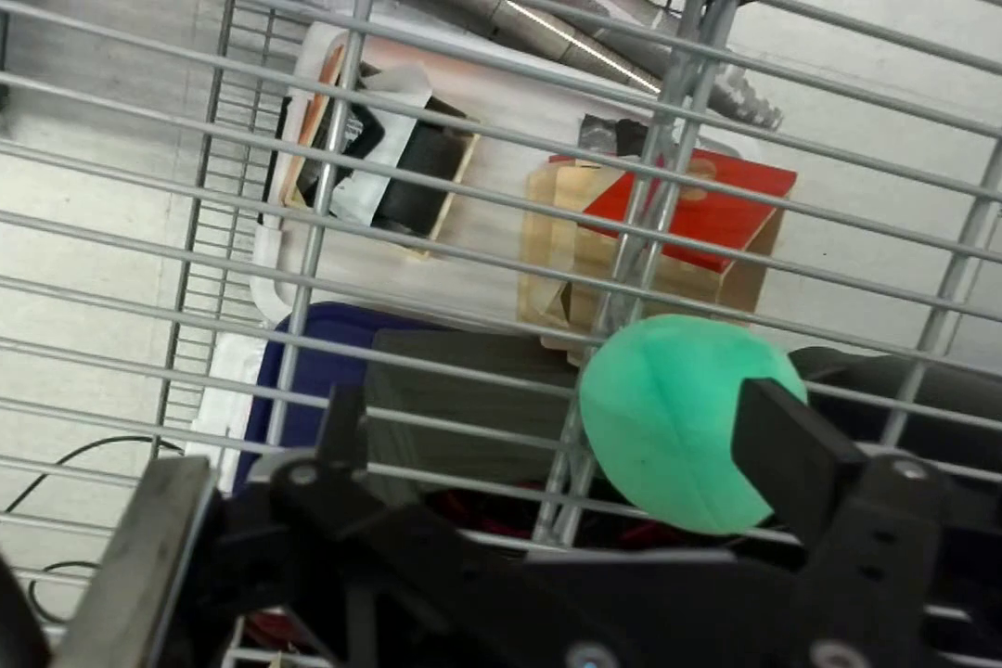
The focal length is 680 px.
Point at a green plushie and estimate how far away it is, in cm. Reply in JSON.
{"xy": [666, 374], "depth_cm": 19.1}
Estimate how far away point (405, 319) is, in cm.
60.8
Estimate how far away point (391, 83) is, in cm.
54.9
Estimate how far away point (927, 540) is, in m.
0.092
